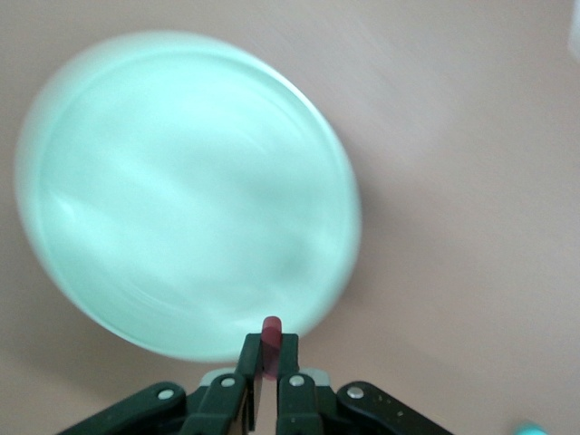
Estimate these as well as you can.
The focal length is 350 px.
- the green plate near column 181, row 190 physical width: 9 inches.
